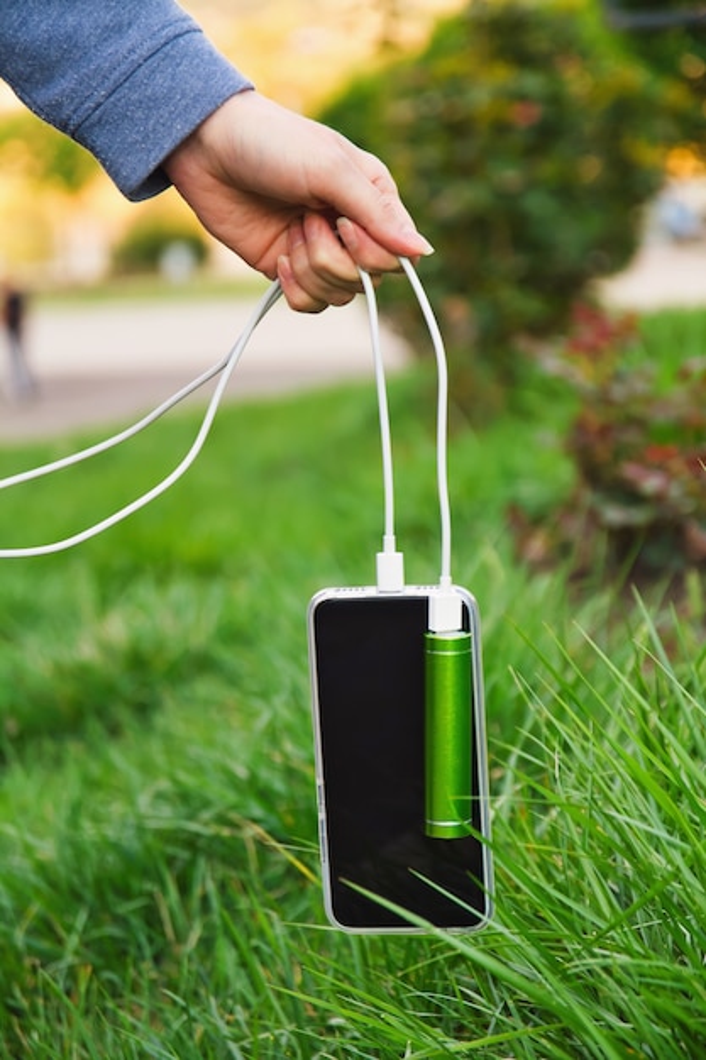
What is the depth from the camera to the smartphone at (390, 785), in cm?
128.4
